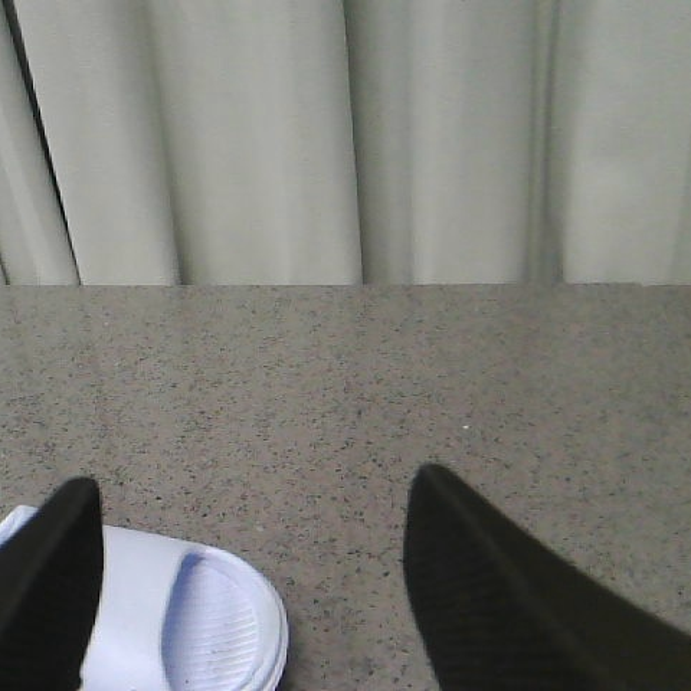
Q1. how far left-right is the slipper at (189,619) relative to the hand
Answer in a sentence.
A1. It's 28 mm to the left.

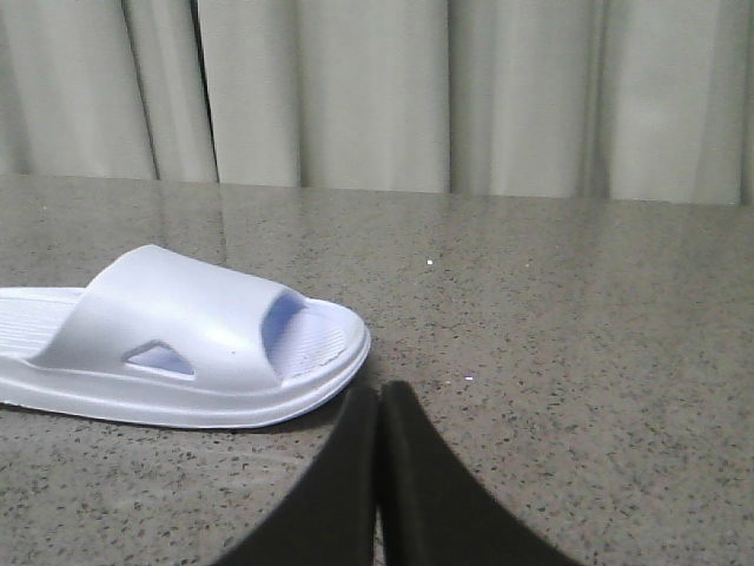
Q2. how far left-right is the slipper at (171,341) relative to the hand
Answer in a sentence.
A2. It's 89 mm to the left.

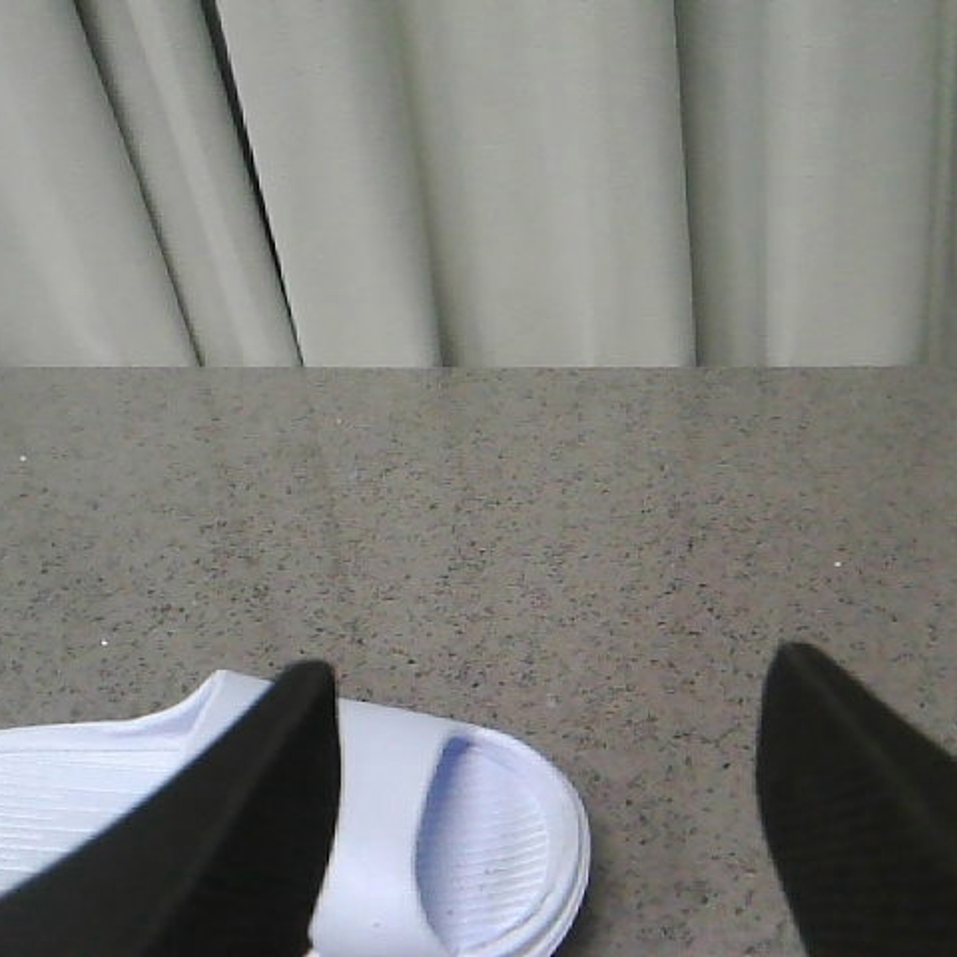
Q3. how far left-right is the slipper at (459,858) relative to the hand
Answer in a sentence.
A3. It's 28 mm to the left.

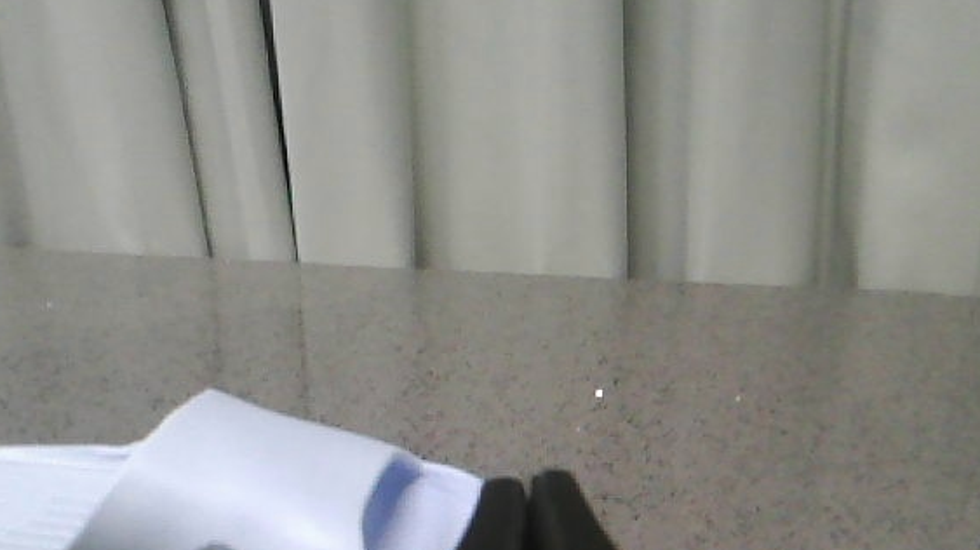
Q4. how far left-right is the slipper at (251,535) relative to the hand
Answer in a sentence.
A4. It's 86 mm to the left.

